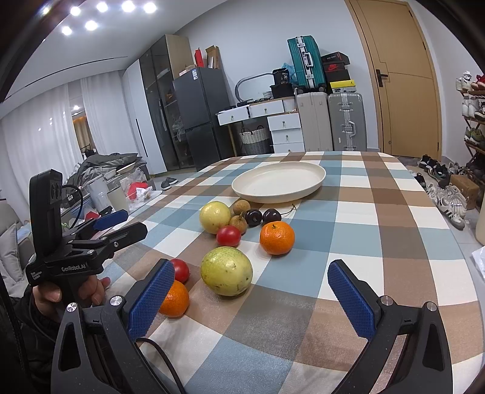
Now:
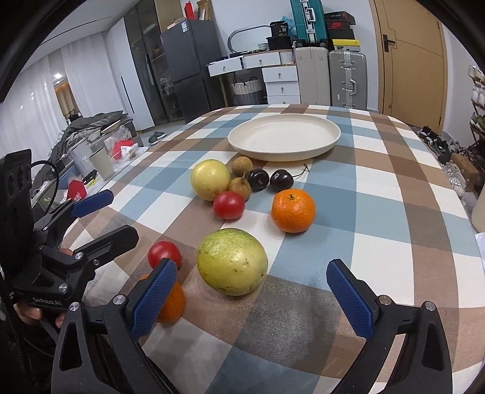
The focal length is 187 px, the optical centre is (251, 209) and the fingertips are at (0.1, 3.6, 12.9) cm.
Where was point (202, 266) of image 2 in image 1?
[203, 270]
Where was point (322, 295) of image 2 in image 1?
[299, 299]
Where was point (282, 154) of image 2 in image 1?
[275, 196]
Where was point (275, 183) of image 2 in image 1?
[266, 220]
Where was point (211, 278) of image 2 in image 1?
[209, 279]
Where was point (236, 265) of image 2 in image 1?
[227, 267]
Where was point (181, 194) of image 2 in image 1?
[191, 230]
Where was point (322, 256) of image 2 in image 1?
[300, 270]
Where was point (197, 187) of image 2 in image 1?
[204, 222]
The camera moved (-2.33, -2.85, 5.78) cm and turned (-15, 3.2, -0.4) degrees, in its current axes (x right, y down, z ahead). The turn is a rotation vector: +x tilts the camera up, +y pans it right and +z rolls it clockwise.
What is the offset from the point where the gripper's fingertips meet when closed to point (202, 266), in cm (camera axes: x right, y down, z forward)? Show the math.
Match in image 1: (203, 270)
Lens distortion: small
Without the rotation = (203, 270) rotated by (15, -3.2, 0.4) degrees = (194, 219)
Shift in y = 219 - 266 = -47 px
Pixels from centre = 219 - 209 = 10 px
Depth = (focal length * move down - pixels from centre * move ahead) / shift = (187 * (-2.85) - 10 * 5.78) / (-47) = (-532.95 - 57.8) / (-47) = -590.75 / (-47) = 12.6 cm
Right of the camera ≈ -3.5 cm
Down from the camera ≈ 4.1 cm
From the fingertips = (right, down, depth) - fingertips = (-3.5, 4.1, 12.6) - (0.1, 3.6, 12.9) = (-3.6, 0.5, -0.3) cm
If I closed now, would that point be between the fingertips? maybe
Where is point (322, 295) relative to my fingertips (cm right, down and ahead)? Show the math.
Match in image 1: (299, 299)
Lens distortion: significant, but it mostly cancels in the depth
Without the rotation = (299, 299) rotated by (15, -3.2, 0.4) degrees = (284, 244)
Shift in y = 244 - 295 = -51 px
Pixels from centre = 244 - 209 = 35 px
Depth = (focal length * move down - pixels from centre * move ahead) / shift = (187 * (-2.85) - 35 * 5.78) / (-51) = (-532.95 - 202.3) / (-51) = -735.25 / (-51) = 14.4 cm
Right of the camera ≈ 6.3 cm
Down from the camera ≈ 7.6 cm
From the fingertips = (right, down, depth) - fingertips = (6.3, 7.6, 14.4) - (0.1, 3.6, 12.9) = (6.2, 4.0, 1.5) cm
If I closed now, would that point be between the fingertips? no
